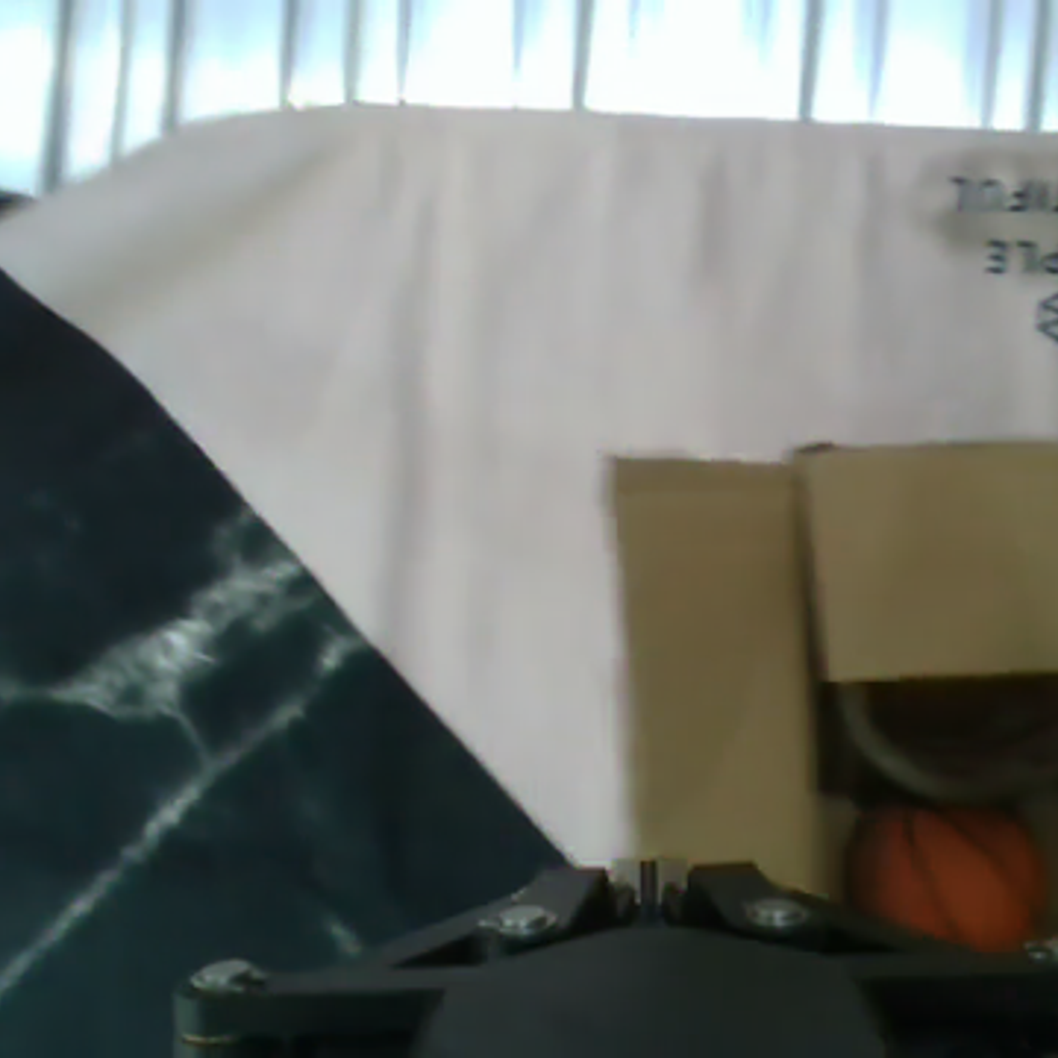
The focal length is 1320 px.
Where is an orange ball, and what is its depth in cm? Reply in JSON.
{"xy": [947, 877], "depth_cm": 39.8}
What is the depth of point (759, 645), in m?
0.301
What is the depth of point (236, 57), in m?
0.464
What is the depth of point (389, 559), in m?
0.456
